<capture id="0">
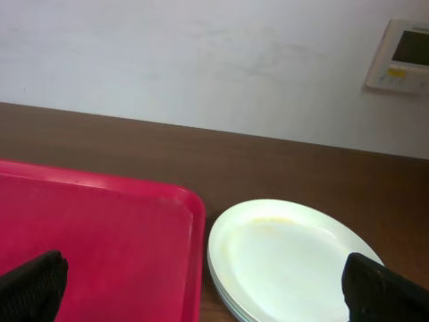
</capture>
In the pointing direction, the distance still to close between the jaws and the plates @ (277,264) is 17.1 centimeters.
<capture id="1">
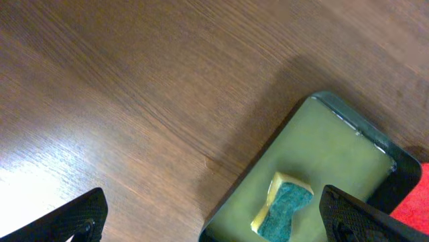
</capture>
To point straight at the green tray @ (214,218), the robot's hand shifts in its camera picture down.
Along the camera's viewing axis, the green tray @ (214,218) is 32.8 centimeters out.
